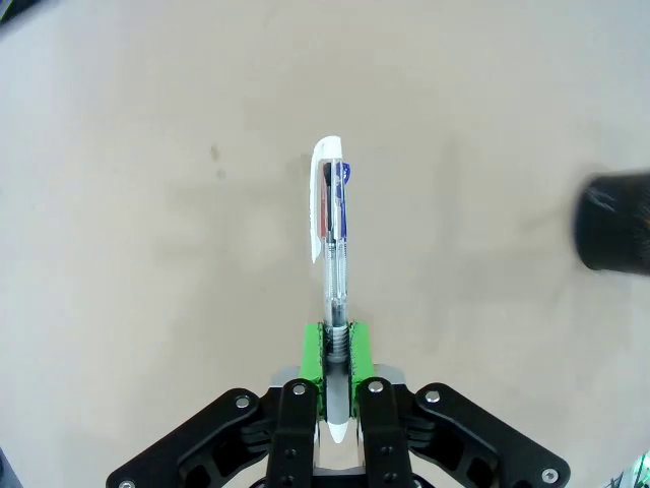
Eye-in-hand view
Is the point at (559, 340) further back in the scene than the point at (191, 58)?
yes

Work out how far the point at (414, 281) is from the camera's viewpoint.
Approximately 9.4 inches.

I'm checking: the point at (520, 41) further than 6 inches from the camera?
yes

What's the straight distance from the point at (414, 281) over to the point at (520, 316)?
My estimate is 3.6 inches.

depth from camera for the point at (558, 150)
9.4 inches.

